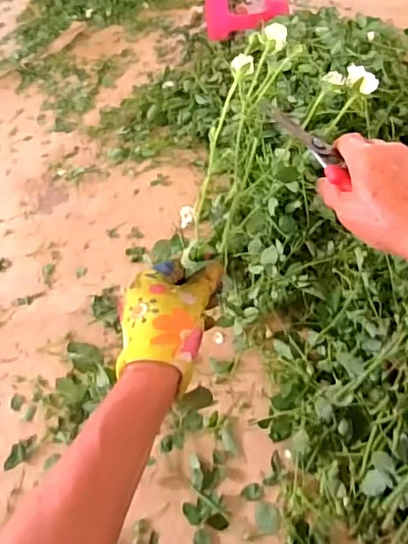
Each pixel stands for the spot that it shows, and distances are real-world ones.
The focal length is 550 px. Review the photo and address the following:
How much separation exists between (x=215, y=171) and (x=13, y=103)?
0.698 m

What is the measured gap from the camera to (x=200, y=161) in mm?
1264

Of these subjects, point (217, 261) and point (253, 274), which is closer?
point (217, 261)

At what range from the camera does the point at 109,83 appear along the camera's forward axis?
153.8cm

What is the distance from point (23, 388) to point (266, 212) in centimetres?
51.9

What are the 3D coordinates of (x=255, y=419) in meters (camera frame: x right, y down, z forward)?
(0.080, 0.215, 0.883)

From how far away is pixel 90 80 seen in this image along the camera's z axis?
1.567 metres

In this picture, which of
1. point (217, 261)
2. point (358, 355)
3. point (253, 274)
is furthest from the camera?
point (253, 274)

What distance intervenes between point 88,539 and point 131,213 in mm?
873

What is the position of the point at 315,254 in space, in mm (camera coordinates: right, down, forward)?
(209, -37, 1025)

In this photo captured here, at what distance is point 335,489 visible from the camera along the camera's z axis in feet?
2.623

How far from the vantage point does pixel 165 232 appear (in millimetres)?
1153

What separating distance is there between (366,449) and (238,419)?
0.627ft

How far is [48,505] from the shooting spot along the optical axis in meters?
0.381

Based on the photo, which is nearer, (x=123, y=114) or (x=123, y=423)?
(x=123, y=423)

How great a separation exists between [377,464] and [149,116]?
96.3cm

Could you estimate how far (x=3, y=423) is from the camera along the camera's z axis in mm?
944

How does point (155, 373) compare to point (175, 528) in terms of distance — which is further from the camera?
point (175, 528)

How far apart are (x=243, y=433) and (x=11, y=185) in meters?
0.800

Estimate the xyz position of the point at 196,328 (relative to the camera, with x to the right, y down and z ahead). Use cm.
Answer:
(-0.5, 4.2, 46.1)

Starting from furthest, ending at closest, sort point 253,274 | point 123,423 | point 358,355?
point 253,274
point 358,355
point 123,423

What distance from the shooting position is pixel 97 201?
1.241 meters

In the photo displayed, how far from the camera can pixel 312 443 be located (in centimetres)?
84.4
